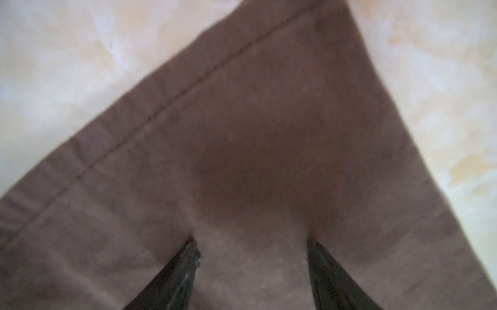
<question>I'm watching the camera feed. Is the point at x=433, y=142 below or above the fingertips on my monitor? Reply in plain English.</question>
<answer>In the picture, the point at x=433, y=142 is above the fingertips.</answer>
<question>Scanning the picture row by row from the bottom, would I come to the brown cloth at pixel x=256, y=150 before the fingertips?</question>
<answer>No.</answer>
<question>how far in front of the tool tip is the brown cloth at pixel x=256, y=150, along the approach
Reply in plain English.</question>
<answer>That'd be 17 millimeters.</answer>
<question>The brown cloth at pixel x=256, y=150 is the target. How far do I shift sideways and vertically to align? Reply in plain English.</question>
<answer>Shift 3 millimeters to the right and 50 millimeters up.</answer>
